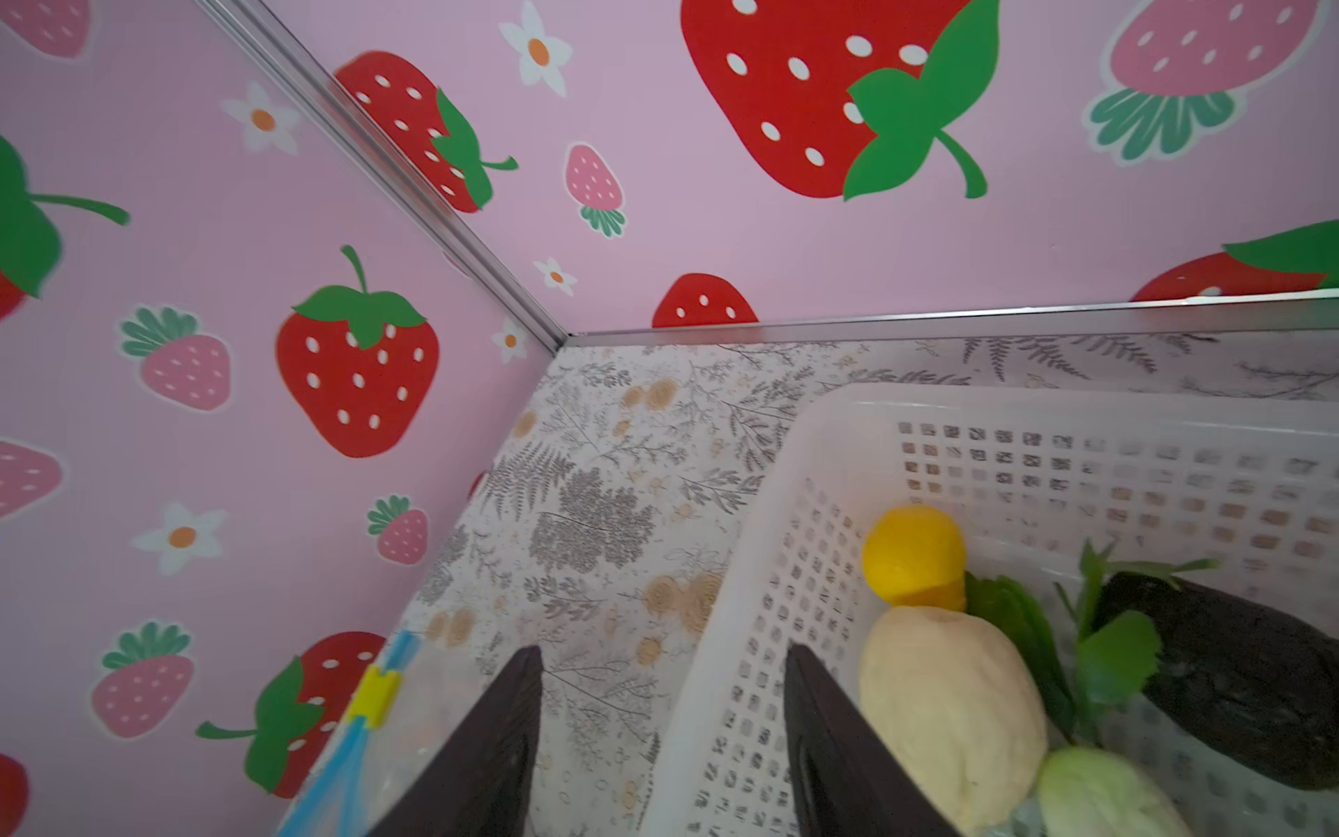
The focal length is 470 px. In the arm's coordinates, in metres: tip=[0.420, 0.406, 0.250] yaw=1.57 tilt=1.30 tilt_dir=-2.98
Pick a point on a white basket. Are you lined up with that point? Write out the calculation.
White basket: at (782, 508)
Spot straight below the gripper: (894, 811)
Error right in the picture ≈ 0.002 m
Error up in the picture ≈ 0.107 m
Picture right, in the arm's axes = (cos(yaw), sin(yaw)) = (cos(1.57), sin(1.57)) = (0.001, 1.000)
Picture up, in the arm's axes = (-sin(yaw), cos(yaw)) = (-1.000, 0.001)
Move = error right × picture right + error up × picture up = 0.002 × (0.001, 1.000) + 0.107 × (-1.000, 0.001) = (-0.107, 0.002) m
New position = tip + move = (0.420, 0.406) + (-0.107, 0.002) = (0.313, 0.408) m
Length of the move = √((-0.107)² + 0.002²) = 0.107 m
Lined up (within 0.02 m)? 0.107 ≥ 0.02, so no
